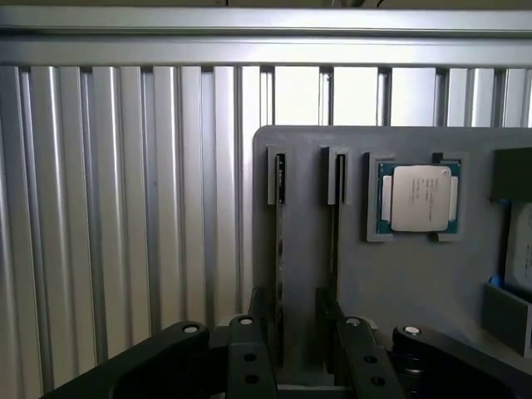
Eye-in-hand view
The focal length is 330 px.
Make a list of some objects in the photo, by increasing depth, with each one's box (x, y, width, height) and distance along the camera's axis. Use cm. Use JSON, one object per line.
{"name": "silver CPU processor", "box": [381, 165, 77, 67], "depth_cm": 20.8}
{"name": "gray plastic tray", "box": [254, 126, 278, 258], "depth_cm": 22.7}

